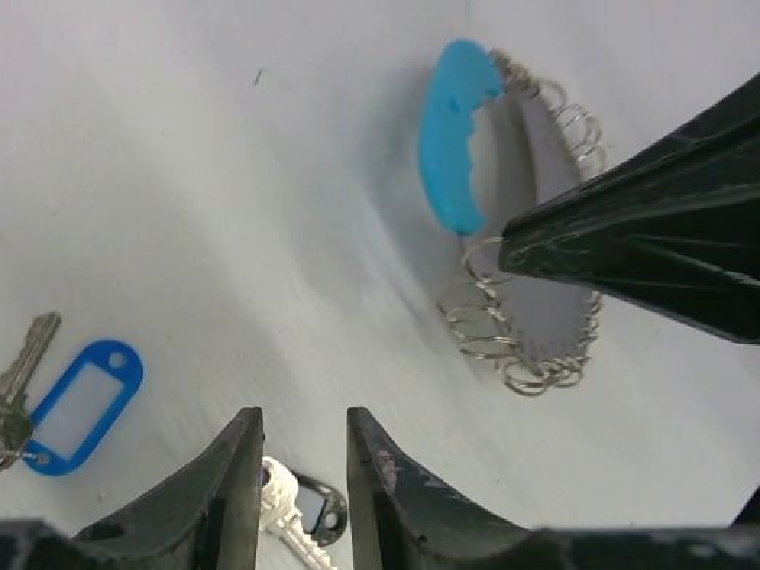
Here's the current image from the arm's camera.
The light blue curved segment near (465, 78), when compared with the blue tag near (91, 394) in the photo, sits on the right.
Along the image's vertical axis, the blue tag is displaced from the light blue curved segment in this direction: down.
